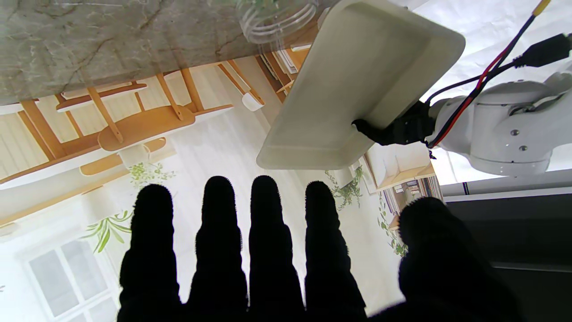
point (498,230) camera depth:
2.7 metres
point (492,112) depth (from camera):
0.3 metres
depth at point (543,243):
2.4 metres
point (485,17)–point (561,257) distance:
2.5 metres
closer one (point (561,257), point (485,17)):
Point (485,17)
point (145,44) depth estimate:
0.4 metres
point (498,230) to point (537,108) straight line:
3.3 metres
